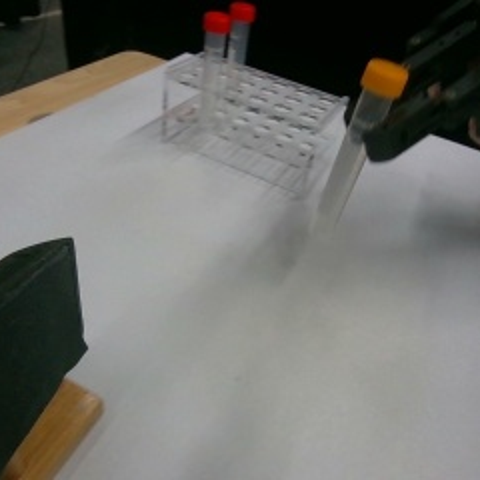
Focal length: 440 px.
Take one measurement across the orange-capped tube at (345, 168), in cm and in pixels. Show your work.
Physical size ≈ 10.9 cm
Edges: (319, 231), (391, 62)
Size in pixels = sqrt((391 - 319)^2 + (231 - 62)^2) = 184 px
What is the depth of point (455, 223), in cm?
40.6
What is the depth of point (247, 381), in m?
0.252
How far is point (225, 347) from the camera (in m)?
0.267
